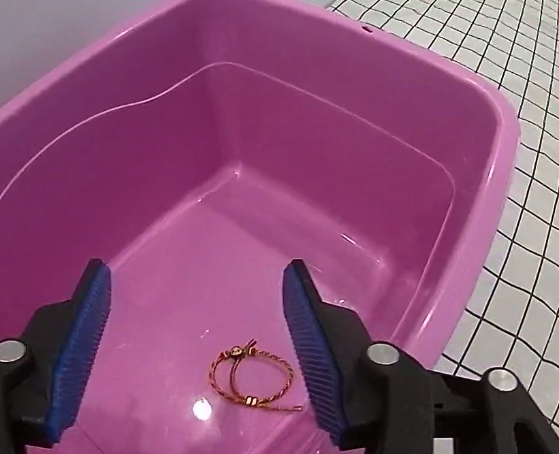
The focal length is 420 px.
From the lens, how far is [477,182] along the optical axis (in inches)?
7.53

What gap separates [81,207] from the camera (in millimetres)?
291

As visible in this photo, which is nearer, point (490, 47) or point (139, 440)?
point (139, 440)

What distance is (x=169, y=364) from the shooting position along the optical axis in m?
0.31

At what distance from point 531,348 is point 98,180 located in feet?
1.31

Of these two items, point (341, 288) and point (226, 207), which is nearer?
point (341, 288)

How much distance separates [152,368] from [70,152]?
0.584ft

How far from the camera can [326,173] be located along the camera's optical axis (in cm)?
34.9

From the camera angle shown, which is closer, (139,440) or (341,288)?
(139,440)

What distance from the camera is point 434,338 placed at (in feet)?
0.48

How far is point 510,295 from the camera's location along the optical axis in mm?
351

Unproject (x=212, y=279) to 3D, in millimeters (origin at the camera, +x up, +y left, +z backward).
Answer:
(-45, 56, -352)

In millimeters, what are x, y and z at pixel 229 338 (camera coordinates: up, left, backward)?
(-89, 37, -325)

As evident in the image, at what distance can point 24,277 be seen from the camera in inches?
10.71

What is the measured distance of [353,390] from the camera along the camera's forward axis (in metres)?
0.08

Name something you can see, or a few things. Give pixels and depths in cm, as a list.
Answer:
- pink plastic tub [453, 93]: 22.9 cm

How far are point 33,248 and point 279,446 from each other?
0.23 metres

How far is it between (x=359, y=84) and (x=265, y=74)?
0.08 metres
